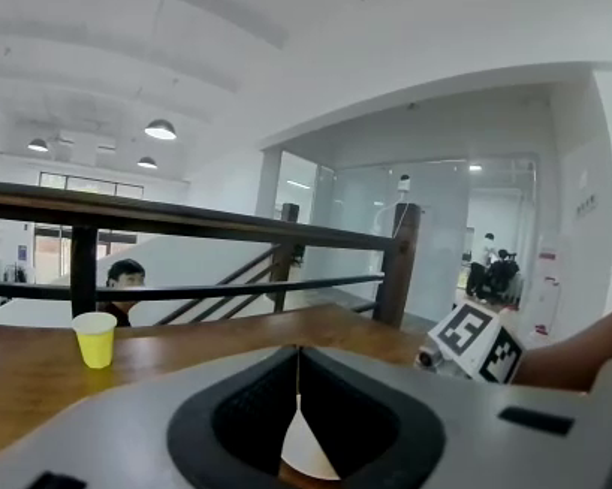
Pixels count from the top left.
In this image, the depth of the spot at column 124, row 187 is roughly 16.4 feet.
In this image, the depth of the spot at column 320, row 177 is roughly 14.3 feet.
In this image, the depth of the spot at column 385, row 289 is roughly 4.7 feet.
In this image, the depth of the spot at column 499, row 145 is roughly 7.7 feet.
